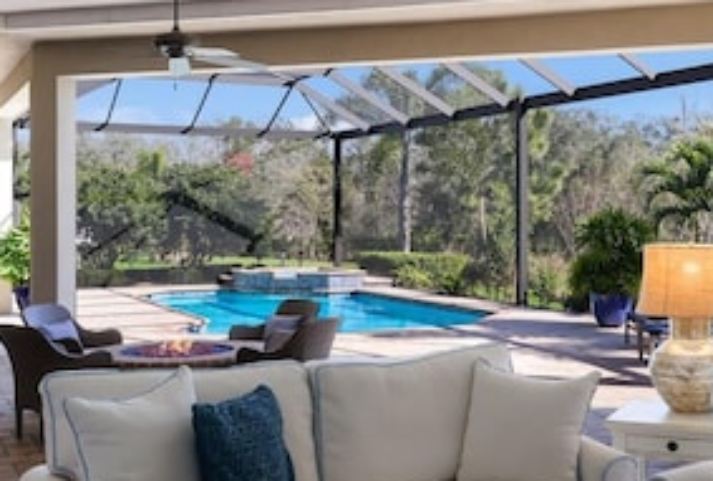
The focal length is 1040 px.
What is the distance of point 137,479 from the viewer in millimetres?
3095

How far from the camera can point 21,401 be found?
6.41 meters

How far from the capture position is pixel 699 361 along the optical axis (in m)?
4.06

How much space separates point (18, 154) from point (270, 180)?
390 cm

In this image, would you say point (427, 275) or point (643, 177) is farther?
point (427, 275)

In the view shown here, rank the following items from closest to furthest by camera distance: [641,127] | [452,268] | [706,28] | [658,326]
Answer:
1. [706,28]
2. [658,326]
3. [641,127]
4. [452,268]

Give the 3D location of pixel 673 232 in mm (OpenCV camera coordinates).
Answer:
(3280, -80, 10586)

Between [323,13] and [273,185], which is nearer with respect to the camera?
[323,13]

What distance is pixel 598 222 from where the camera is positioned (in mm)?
11536

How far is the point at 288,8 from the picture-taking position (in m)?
8.13

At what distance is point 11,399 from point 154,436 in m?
5.51

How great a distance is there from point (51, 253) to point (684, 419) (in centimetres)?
734

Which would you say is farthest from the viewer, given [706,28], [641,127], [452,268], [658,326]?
[452,268]

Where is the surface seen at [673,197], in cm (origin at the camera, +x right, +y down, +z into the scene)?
(326, -44, 1049)

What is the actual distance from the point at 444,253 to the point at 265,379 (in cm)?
1171

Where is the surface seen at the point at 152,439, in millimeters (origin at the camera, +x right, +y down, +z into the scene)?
(-600, 586, 3152)

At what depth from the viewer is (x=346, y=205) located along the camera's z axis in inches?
664

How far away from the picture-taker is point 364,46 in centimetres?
880

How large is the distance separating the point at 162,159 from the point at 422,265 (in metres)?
4.50

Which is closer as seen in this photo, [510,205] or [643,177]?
[643,177]

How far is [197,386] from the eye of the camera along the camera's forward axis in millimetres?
3491

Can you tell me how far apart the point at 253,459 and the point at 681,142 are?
29.8 feet

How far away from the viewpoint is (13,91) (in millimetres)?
11604
